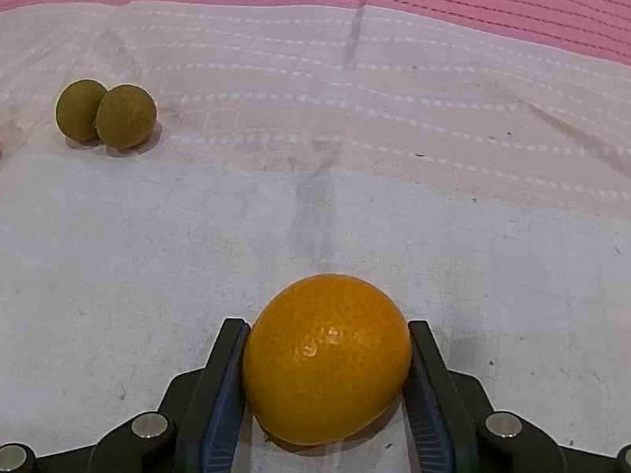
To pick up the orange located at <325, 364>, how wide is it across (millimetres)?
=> about 39 millimetres
